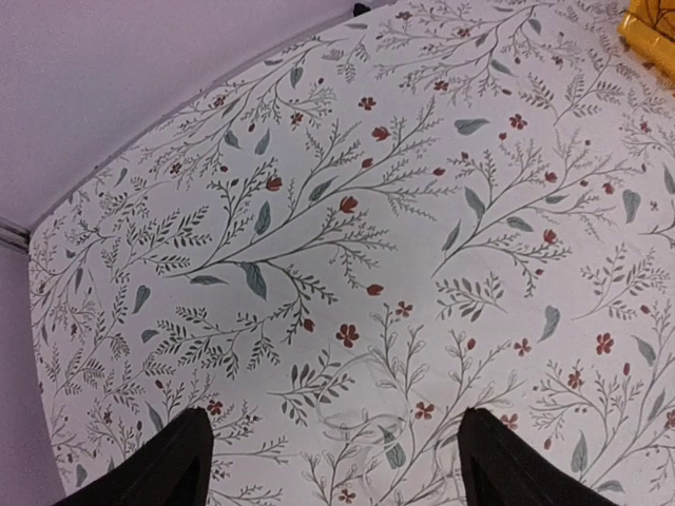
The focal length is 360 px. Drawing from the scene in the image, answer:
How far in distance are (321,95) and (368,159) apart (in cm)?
9.6

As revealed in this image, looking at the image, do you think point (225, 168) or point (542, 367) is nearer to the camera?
point (542, 367)

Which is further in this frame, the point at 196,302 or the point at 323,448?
the point at 196,302

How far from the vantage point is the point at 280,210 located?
0.309 meters

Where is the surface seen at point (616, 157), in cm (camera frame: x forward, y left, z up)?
(24.6, -25.2, 8.1)

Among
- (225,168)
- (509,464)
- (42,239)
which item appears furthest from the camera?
(42,239)

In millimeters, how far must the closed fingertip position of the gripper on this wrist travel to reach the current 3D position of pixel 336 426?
167

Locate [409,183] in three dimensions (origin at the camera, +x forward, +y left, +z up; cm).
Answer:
(28.7, -6.2, 5.3)

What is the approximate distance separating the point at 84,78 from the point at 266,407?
1.323ft

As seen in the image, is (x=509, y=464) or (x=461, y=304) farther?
(x=461, y=304)

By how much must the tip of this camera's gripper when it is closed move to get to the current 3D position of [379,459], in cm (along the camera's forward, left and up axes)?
(13.3, -3.2, -9.9)

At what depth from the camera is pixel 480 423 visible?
81 millimetres

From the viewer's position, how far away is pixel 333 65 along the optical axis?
351 millimetres

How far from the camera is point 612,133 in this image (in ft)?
0.830

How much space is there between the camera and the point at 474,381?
8.98 inches

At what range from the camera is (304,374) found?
0.259 meters

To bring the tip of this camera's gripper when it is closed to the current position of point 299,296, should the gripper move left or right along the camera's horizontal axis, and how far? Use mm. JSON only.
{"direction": "left", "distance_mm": 28}

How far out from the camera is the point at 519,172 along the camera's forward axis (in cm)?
26.6

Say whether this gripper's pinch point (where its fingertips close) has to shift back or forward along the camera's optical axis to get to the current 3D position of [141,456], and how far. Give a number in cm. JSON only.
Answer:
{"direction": "back", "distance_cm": 3.0}

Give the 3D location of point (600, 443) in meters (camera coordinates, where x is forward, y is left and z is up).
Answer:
(0.186, -0.195, -0.143)

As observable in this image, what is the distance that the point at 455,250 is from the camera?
26.1 centimetres

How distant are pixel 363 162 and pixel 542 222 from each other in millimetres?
158

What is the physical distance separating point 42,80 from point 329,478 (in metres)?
0.492

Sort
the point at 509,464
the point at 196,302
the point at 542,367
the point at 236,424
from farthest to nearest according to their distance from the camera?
the point at 196,302 → the point at 236,424 → the point at 542,367 → the point at 509,464

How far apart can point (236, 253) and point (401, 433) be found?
19.9 cm

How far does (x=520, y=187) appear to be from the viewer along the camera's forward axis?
0.262 meters

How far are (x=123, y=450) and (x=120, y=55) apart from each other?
42.2 centimetres
